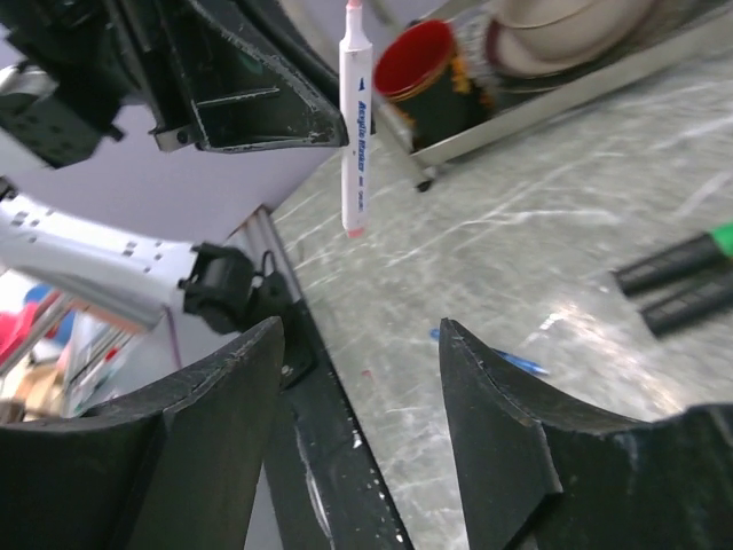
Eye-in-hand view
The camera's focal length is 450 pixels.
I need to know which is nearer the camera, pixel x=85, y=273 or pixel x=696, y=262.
Pixel x=696, y=262.
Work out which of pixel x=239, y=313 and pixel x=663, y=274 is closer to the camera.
Pixel x=663, y=274.
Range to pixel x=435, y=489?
37.4 cm.
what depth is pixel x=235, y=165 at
75.4 cm.
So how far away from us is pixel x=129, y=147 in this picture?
67.8 cm.
